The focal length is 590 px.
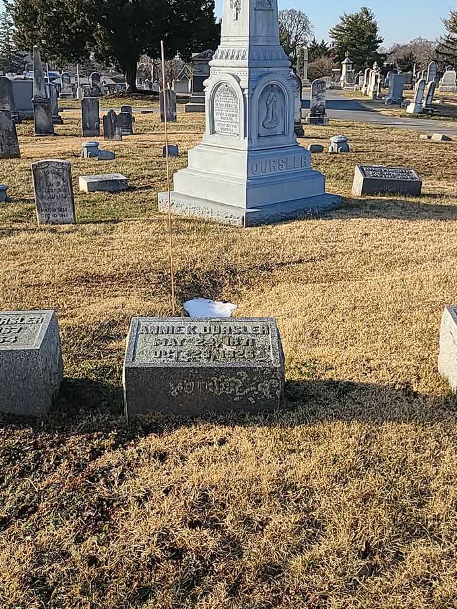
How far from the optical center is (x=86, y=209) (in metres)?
9.68

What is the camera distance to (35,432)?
377cm

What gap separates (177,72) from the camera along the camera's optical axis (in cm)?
5637

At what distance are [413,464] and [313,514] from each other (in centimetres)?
73

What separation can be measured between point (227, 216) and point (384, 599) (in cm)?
680

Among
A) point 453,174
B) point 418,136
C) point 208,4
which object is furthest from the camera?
point 208,4

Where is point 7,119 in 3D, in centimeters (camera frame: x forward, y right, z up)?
(1396, -526, 440)

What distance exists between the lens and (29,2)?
29.9 meters

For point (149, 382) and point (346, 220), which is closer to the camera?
point (149, 382)

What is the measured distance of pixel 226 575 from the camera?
105 inches

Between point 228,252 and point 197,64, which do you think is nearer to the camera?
point 228,252

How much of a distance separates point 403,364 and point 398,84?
30.0 m

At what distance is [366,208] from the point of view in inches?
374

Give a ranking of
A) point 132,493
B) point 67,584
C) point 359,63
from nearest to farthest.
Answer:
point 67,584 → point 132,493 → point 359,63

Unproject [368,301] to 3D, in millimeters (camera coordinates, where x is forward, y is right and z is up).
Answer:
(5664, 1353, 25)

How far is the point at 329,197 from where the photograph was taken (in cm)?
977

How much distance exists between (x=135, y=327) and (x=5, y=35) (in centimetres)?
7036

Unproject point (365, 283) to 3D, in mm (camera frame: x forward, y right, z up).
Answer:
(6197, 1446, 222)

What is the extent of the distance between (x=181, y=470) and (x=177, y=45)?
3139cm

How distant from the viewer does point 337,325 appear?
517cm

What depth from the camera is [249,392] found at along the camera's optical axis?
3.79 meters

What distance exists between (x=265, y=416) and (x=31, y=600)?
69.8 inches

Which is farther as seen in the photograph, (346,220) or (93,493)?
(346,220)
